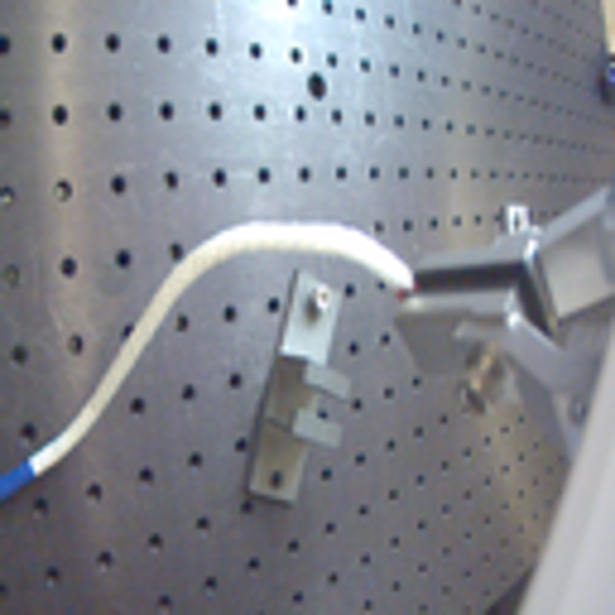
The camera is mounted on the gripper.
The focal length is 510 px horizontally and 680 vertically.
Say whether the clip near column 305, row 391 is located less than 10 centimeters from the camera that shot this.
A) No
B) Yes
A
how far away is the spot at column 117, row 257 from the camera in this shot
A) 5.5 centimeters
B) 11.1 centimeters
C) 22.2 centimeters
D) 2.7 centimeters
C
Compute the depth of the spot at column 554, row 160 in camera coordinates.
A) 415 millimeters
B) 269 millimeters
A
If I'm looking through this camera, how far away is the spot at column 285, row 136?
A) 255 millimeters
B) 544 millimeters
A
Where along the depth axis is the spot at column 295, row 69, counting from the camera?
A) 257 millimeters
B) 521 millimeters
A
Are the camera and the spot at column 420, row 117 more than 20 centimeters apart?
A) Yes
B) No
A
